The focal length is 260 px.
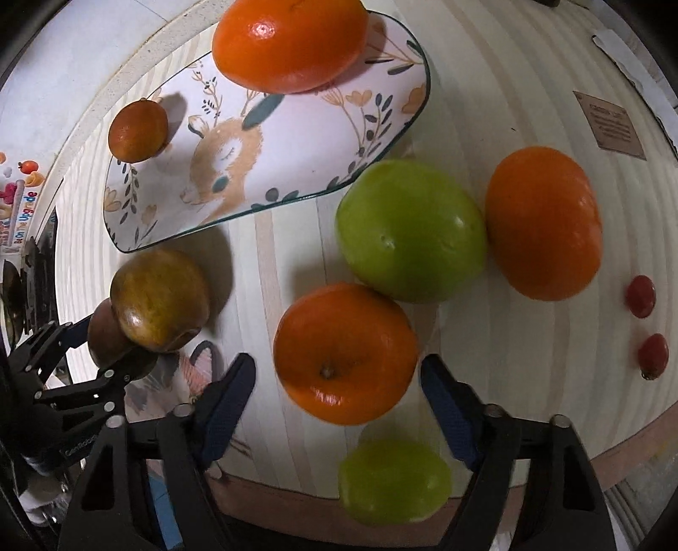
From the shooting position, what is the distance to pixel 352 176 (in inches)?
4.01

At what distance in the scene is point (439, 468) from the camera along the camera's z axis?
100 millimetres

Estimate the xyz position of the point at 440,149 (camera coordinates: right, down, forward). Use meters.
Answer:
(0.055, -0.073, 0.117)

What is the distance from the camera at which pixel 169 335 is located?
12.1 centimetres

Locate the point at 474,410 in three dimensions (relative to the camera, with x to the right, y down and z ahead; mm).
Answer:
(44, 38, 68)

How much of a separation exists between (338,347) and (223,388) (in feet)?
0.142

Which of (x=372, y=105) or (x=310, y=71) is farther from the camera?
(x=372, y=105)

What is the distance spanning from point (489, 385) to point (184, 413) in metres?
0.141

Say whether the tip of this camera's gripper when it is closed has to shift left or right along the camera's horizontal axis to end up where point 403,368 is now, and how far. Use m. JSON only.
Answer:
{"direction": "right", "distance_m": 0.024}

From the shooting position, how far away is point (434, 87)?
0.371 ft

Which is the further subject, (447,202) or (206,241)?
(206,241)

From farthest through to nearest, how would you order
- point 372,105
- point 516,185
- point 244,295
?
1. point 244,295
2. point 372,105
3. point 516,185

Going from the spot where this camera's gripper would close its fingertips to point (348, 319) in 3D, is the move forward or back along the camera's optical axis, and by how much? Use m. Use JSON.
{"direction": "back", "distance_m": 0.038}

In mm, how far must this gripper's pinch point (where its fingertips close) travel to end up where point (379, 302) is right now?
47

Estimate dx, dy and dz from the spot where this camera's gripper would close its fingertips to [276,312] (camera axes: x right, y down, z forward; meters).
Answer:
(-0.036, -0.023, 0.018)

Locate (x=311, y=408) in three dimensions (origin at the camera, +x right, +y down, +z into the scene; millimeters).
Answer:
(-10, 48, 98)

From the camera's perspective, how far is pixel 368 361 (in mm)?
88

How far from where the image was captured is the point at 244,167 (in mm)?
139

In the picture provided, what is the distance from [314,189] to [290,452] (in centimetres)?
16.3

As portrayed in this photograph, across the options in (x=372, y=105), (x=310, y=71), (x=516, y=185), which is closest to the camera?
(x=516, y=185)

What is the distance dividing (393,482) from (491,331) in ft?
0.289

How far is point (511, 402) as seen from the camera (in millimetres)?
113

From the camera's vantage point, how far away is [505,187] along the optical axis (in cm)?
7.7

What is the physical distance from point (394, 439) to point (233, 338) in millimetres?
116

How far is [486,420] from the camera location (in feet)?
0.205

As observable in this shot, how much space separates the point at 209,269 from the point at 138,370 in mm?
86

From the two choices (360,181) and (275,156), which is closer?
(360,181)
